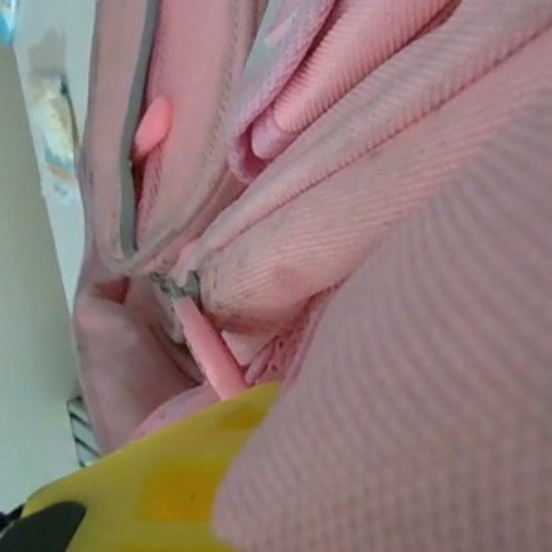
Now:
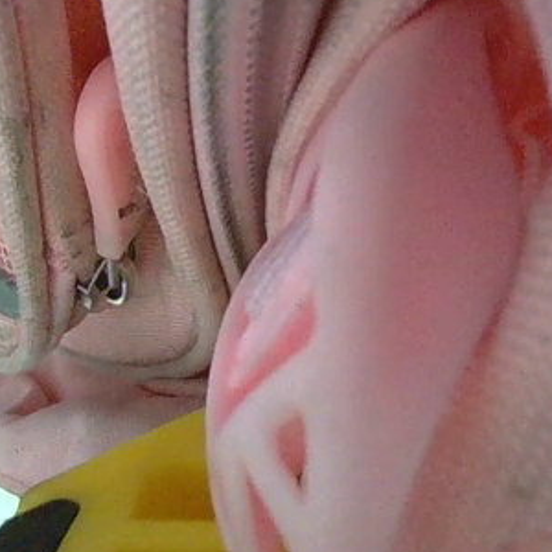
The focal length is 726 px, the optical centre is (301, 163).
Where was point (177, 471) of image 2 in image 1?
on the gripper
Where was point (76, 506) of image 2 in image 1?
on the gripper
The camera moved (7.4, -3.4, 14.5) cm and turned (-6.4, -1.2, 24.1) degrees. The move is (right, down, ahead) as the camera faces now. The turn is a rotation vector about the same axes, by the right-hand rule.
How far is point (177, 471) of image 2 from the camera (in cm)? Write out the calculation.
Same point in image 1: it moves with the camera, so can't triangulate
Depth by eye: about 7.1 cm
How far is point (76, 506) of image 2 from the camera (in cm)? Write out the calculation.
Same point in image 1: it moves with the camera, so can't triangulate
Depth by eye: about 6.3 cm
